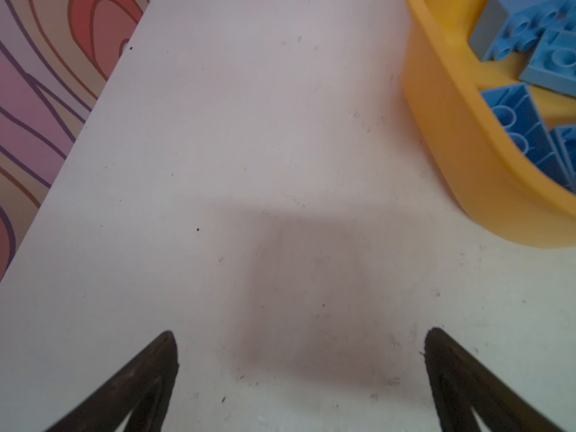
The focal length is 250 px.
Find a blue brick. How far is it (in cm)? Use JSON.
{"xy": [511, 104], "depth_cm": 13.7}
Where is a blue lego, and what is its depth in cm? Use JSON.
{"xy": [521, 11], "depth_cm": 13.9}
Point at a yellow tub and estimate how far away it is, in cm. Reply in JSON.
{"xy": [506, 193], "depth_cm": 9.8}
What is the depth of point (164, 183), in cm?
18.4
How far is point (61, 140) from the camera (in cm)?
25.8
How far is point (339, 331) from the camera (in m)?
0.135
